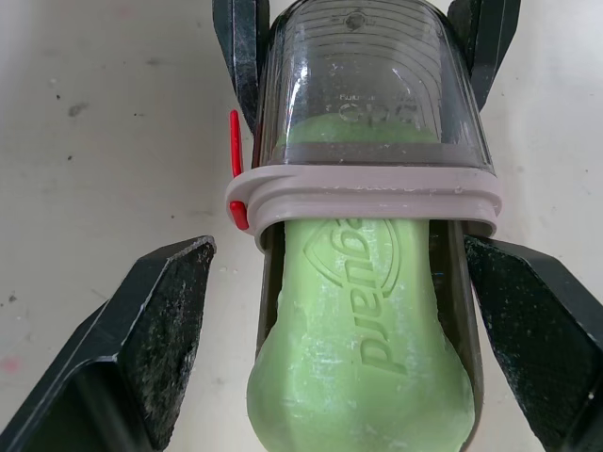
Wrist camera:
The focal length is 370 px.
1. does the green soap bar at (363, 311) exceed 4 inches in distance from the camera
No.
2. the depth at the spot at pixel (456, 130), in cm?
9.6 centimetres.
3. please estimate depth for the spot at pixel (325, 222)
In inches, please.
3.3 inches.
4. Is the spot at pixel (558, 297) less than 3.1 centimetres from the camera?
No.
